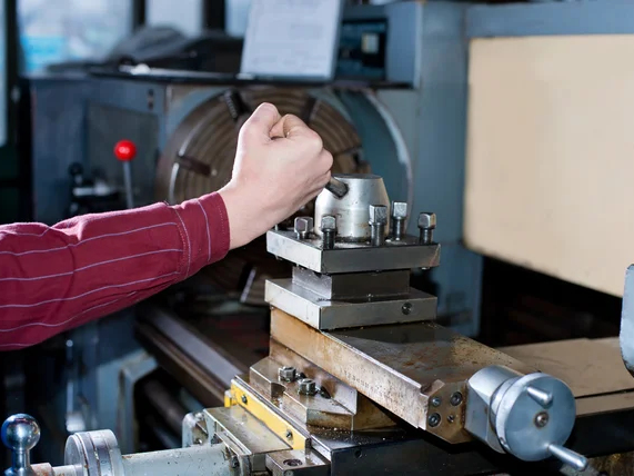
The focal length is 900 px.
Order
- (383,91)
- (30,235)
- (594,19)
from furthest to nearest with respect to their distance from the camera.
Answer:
(383,91) → (594,19) → (30,235)

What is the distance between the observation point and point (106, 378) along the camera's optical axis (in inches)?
75.1

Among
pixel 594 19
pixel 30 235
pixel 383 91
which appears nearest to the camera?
pixel 30 235

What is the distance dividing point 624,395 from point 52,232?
0.67 meters

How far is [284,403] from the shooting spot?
984 millimetres

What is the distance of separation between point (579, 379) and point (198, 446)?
469 mm

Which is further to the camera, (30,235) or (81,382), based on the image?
(81,382)

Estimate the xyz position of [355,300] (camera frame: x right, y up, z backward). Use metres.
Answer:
(0.04, -0.07, -0.98)

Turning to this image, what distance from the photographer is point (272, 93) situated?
164cm

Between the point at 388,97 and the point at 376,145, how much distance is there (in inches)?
4.3

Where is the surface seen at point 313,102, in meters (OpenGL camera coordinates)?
(-0.01, 0.25, -1.66)

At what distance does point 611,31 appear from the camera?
1.42 m

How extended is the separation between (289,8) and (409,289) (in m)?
1.08

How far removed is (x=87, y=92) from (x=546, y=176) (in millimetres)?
1122

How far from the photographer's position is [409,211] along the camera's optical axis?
1797 millimetres

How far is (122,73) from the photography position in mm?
1961

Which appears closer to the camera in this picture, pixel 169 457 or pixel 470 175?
pixel 169 457

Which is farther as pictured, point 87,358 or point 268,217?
point 87,358

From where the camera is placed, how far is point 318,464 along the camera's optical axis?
2.91ft

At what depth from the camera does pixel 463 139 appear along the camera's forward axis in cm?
187

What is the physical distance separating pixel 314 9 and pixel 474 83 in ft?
1.24

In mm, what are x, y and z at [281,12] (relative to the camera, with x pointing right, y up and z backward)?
(-77, 485, -1945)

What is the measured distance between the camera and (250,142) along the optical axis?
2.96 ft
